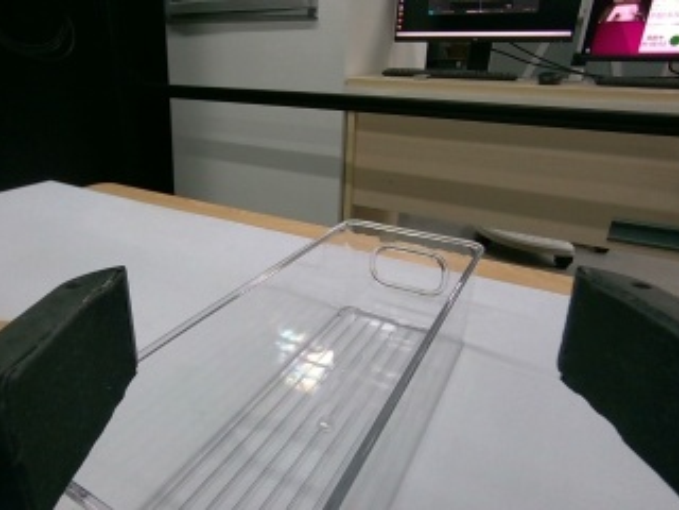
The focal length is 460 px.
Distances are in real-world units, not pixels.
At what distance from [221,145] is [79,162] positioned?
20.25 inches

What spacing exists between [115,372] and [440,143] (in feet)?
4.768

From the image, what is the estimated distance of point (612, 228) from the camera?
51.97 inches

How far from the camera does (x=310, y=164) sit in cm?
163.0

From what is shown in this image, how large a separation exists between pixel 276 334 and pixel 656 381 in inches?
8.61

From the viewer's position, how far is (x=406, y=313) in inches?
12.80

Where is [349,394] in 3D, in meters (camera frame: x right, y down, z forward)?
(0.005, 0.081, 0.269)

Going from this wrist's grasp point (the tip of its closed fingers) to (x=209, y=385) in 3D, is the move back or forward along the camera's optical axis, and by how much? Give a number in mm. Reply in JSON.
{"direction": "forward", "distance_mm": 109}

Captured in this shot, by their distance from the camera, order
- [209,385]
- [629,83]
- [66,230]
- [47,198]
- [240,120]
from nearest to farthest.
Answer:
[209,385] < [66,230] < [47,198] < [629,83] < [240,120]

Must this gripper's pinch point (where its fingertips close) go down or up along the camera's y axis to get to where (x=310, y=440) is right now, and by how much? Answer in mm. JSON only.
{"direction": "down", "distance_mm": 88}

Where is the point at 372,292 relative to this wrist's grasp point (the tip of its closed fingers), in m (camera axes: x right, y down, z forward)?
(0.023, 0.020, 0.216)

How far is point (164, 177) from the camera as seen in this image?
1594 millimetres

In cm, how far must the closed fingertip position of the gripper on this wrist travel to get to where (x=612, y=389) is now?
5.8

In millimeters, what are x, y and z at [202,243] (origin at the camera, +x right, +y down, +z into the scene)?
(-145, -12, 478)

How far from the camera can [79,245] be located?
0.459m

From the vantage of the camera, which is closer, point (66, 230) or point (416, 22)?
point (66, 230)

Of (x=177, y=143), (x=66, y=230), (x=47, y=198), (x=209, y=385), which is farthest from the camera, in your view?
(x=177, y=143)

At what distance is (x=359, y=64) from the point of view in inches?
60.20

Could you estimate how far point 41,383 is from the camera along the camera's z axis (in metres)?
0.059

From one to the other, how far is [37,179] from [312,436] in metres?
1.545

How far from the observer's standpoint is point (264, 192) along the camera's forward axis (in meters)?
1.759

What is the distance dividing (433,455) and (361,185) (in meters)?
1.425

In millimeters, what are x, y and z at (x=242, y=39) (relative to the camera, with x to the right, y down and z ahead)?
(-331, -737, 1549)

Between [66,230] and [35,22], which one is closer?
[66,230]

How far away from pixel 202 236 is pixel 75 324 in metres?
0.442

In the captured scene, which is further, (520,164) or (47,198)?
(520,164)

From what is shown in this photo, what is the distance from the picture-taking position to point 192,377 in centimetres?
20.9
